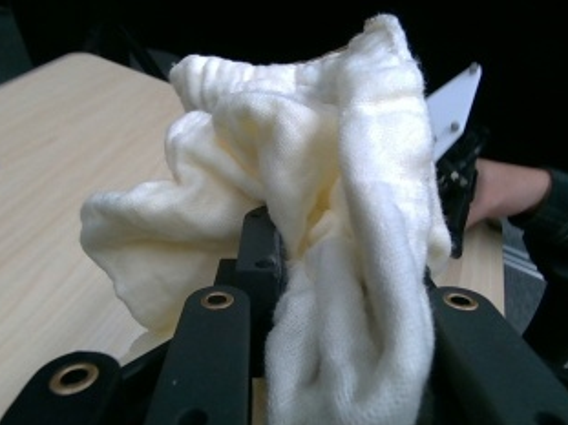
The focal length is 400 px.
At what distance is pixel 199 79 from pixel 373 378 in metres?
0.13

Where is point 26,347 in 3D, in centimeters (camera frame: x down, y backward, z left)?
(9.3, -26.8, 17.7)

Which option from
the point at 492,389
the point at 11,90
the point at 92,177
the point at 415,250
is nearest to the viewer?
the point at 492,389

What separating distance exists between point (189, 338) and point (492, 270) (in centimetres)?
40.9

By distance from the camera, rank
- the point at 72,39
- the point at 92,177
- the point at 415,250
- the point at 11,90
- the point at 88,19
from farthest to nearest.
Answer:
1. the point at 72,39
2. the point at 88,19
3. the point at 11,90
4. the point at 92,177
5. the point at 415,250

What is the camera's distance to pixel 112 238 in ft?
0.39

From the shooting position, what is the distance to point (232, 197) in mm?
113

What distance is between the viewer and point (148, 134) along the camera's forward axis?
0.45 meters

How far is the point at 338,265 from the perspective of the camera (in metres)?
0.08

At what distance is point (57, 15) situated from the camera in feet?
3.89

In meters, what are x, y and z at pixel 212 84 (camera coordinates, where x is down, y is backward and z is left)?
(-0.050, -0.154, 0.028)

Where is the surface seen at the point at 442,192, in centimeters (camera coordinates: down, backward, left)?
(-1.7, -32.9, -13.1)

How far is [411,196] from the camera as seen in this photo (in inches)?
3.15

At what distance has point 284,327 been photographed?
76 mm

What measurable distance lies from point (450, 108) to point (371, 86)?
24.5cm

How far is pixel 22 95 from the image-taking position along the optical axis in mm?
455

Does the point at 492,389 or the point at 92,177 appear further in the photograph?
the point at 92,177

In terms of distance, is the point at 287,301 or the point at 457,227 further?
the point at 457,227

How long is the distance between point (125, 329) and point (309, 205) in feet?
0.82

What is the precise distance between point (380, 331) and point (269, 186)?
42mm

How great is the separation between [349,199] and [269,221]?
0.03m

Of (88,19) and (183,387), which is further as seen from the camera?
(88,19)

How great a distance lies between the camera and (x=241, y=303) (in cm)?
7.2
